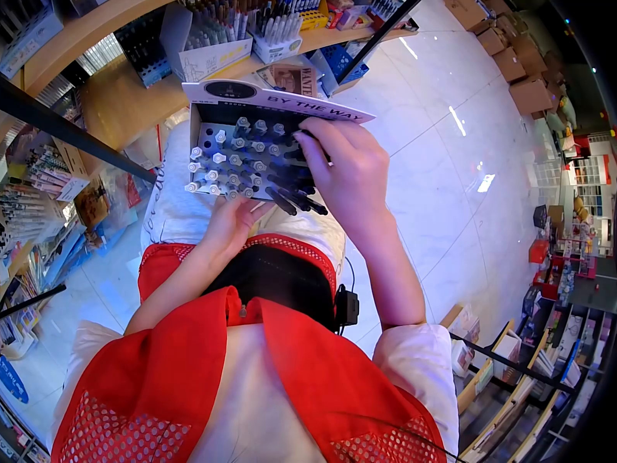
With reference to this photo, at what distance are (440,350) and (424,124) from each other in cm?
148.8

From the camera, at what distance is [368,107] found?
1.146m

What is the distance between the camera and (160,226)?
35.7 centimetres

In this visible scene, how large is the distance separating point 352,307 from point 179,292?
362 mm

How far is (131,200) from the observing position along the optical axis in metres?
0.693

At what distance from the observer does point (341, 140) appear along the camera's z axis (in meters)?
0.181

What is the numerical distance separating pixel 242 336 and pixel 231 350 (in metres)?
0.021

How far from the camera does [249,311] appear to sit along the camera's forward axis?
0.257 meters

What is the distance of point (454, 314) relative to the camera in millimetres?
1351

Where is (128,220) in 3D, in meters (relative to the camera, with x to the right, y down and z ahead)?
(-0.669, -0.043, 0.704)

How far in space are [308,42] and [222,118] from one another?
47.3cm

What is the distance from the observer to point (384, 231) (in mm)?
227

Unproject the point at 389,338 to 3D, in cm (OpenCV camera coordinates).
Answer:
(11.3, 14.1, 28.3)

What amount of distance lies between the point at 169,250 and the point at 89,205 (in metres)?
0.680

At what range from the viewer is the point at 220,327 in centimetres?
19.7

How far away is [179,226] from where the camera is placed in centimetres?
36.2

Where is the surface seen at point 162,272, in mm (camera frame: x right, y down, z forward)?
(-255, 73, 359)

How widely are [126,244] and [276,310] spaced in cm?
88.5
